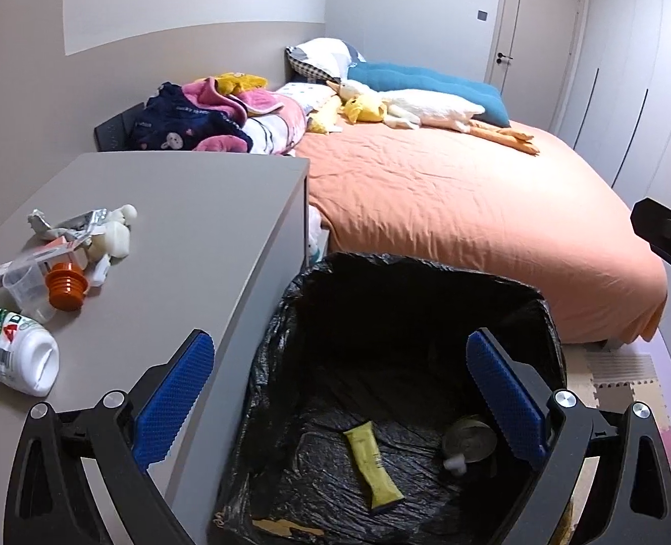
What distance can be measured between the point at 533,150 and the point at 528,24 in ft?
6.236

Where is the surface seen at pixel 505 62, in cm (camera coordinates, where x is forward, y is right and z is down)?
(211.1, 159.3, -194.6)

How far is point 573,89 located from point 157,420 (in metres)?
3.582

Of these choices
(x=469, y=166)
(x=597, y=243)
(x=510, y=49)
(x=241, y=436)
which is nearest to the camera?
(x=241, y=436)

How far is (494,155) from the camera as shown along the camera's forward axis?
3.991 feet

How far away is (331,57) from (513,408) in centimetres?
197.9

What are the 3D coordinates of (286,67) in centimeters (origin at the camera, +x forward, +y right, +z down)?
(154.5, -30.0, -120.5)

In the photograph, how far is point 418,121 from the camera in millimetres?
1368

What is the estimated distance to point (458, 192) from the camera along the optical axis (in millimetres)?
966

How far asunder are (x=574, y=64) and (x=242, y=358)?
3.537m

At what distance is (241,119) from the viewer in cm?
61.4

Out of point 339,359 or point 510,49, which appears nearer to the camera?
point 339,359

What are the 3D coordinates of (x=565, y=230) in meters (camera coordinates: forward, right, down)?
(0.863, 0.797, -0.134)

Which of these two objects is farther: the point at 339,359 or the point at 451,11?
the point at 451,11

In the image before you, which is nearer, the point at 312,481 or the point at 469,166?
the point at 312,481

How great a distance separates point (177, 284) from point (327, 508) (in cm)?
36.6

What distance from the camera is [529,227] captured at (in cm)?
85.8

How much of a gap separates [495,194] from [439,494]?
962 mm

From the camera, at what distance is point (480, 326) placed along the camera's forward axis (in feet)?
1.367

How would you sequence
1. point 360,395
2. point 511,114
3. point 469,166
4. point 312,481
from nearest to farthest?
1. point 312,481
2. point 360,395
3. point 469,166
4. point 511,114

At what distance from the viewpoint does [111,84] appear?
0.459 metres

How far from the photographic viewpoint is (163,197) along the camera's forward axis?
33.9cm

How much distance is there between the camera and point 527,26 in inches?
70.61
